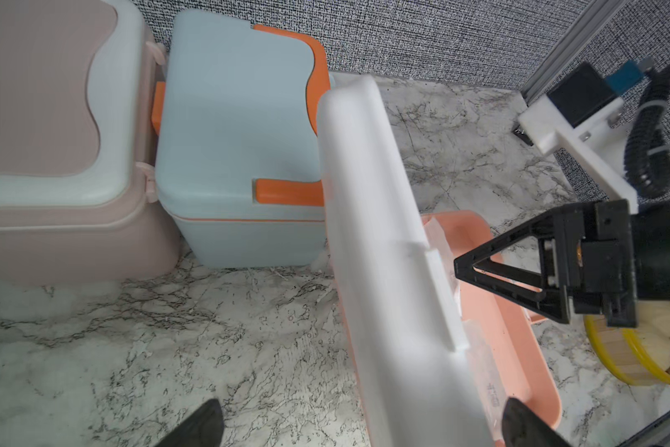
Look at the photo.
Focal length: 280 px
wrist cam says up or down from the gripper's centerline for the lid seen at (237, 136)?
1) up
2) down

1)

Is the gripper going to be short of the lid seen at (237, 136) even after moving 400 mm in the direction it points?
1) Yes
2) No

2)

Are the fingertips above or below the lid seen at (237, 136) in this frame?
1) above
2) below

2)

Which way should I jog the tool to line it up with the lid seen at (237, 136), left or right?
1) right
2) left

2)

